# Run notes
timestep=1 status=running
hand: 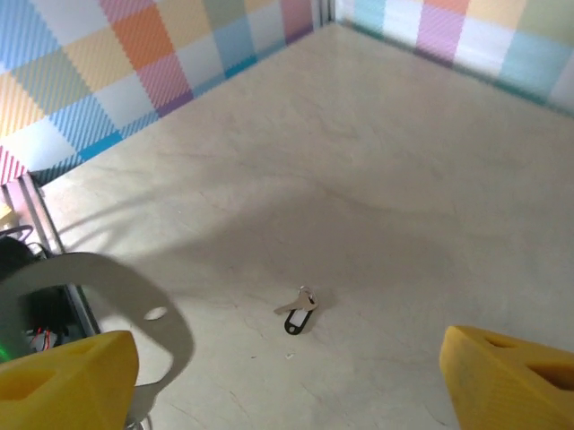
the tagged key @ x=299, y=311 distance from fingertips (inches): 13
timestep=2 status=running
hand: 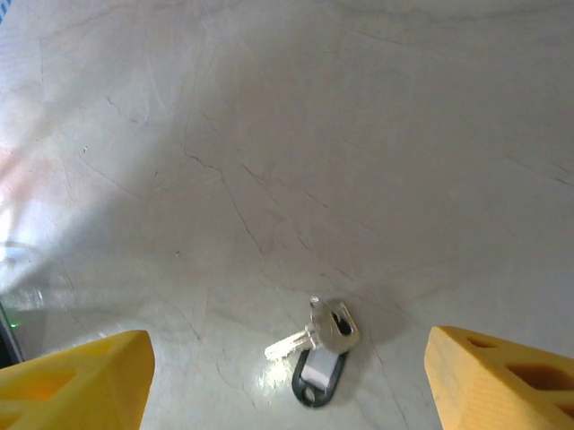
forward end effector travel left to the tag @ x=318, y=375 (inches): 2
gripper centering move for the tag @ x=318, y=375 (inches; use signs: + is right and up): [1, -3]
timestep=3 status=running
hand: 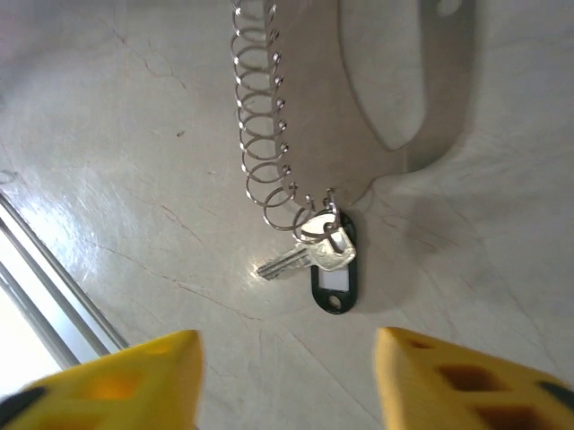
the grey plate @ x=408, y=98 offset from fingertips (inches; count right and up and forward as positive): [2, 2, 3]
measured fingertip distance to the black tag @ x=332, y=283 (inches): 3
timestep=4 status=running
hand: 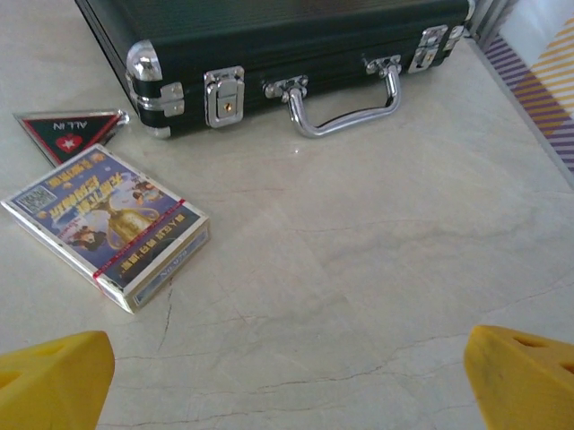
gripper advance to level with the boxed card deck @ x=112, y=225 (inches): 4
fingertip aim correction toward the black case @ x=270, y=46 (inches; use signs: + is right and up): [0, 3]
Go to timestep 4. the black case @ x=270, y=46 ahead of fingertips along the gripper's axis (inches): 7
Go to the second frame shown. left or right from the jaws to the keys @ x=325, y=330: right
